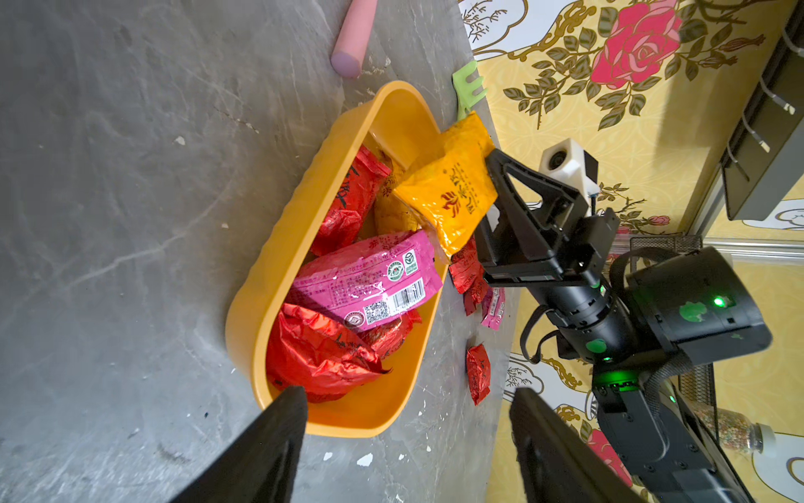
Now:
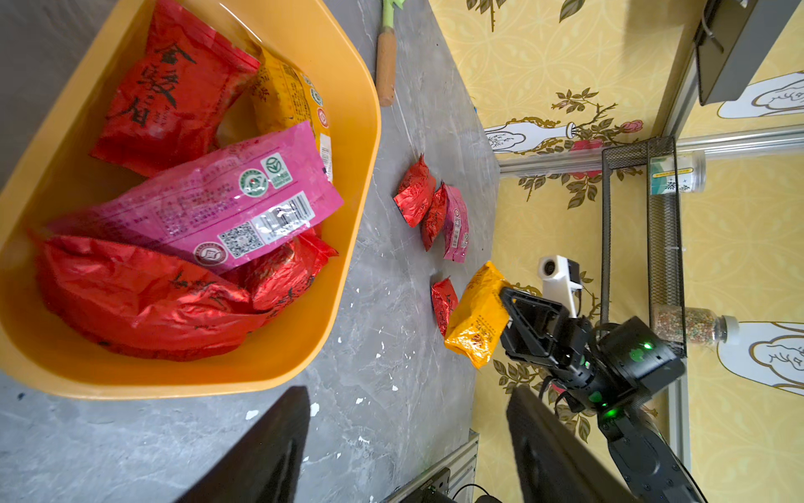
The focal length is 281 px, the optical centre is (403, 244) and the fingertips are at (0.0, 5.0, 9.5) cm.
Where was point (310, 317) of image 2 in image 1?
[396, 376]
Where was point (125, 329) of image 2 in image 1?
[304, 375]
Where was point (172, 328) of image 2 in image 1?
[330, 378]
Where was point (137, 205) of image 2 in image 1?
[321, 281]
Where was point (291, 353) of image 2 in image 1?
[379, 408]
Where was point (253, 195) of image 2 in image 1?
[393, 279]
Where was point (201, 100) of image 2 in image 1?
[359, 202]
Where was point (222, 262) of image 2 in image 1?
[359, 326]
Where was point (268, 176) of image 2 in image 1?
[404, 266]
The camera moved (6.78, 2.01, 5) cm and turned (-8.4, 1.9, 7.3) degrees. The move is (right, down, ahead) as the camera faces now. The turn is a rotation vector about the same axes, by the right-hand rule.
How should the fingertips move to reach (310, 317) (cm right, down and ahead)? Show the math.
Same point in image 1: (396, 376)
Lens distortion: small
With the camera's turn undone = (396, 376) rotated by (8.4, -1.9, -7.3) degrees = (401, 329)
Shift in x = 401 - 310 = 91 px
Pixels from centre = 401 - 403 = -2 px
Depth = (focal length * move right - pixels from centre * move ahead) / shift = (281 * 6.78 - (-2) * 5) / 91 = (1905.18 - (-10)) / 91 = 1915.18 / 91 = 21.0 cm
Right of the camera: about -6.9 cm
Down from the camera: about 5.1 cm
Offset = (right, down, depth) - fingertips = (-6.9, 5.1, 21.0) - (0.0, 5.0, 9.5) = (-6.9, 0.1, 11.5) cm
Between the fingers? no
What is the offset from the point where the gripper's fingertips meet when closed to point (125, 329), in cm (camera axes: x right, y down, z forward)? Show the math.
Same point in image 1: (304, 375)
Lens distortion: small
With the camera's turn undone = (304, 375) rotated by (8.4, -1.9, -7.3) degrees = (314, 340)
Shift in x = 314 - 125 = 189 px
Pixels from centre = 314 - 403 = -89 px
Depth = (focal length * move right - pixels from centre * move ahead) / shift = (281 * 6.78 - (-89) * 5) / 189 = (1905.18 - (-445)) / 189 = 2350.18 / 189 = 12.4 cm
Right of the camera: about -12.3 cm
Down from the camera: about 3.6 cm
Offset = (right, down, depth) - fingertips = (-12.3, 3.6, 12.4) - (0.0, 5.0, 9.5) = (-12.3, -1.4, 2.9) cm
Between the fingers? no
